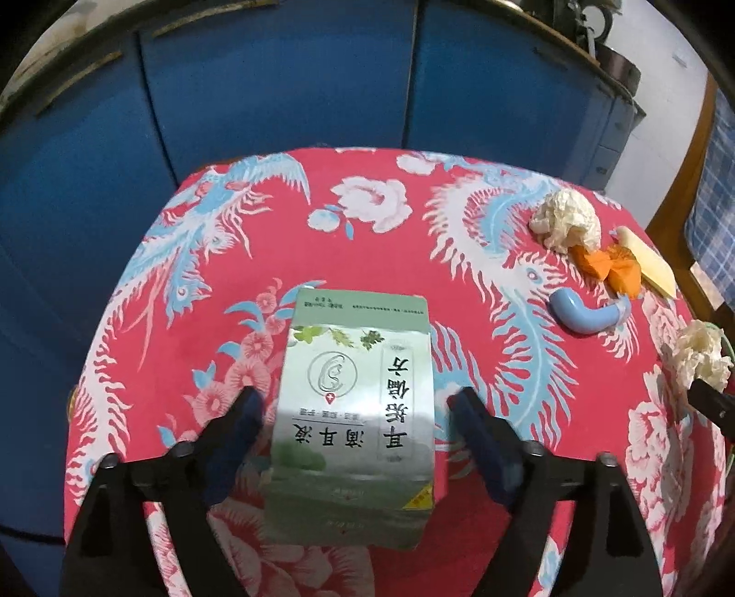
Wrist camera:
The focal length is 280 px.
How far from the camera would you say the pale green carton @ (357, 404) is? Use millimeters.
94

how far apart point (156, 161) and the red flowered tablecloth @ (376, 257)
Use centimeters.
35.7

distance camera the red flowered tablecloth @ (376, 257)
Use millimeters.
168

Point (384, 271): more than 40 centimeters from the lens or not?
no

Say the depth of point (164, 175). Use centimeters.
29.5

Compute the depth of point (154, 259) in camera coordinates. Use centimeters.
17.0

